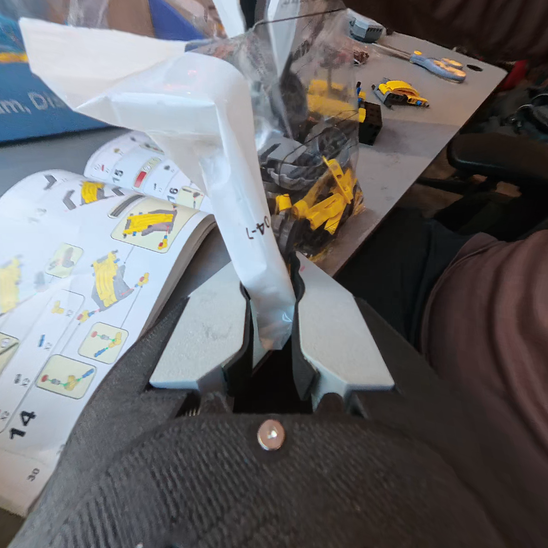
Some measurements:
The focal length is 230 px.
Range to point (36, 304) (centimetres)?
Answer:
13.3 centimetres, roughly.
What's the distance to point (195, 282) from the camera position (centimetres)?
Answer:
About 16.8 centimetres from the camera.
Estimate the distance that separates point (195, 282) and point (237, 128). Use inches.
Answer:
approx 4.7 inches
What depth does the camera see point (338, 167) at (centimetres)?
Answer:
Point (338, 167) sits about 14.3 centimetres away.
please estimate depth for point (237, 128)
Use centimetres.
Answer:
Roughly 6.8 centimetres.
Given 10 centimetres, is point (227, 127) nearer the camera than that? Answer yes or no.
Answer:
yes
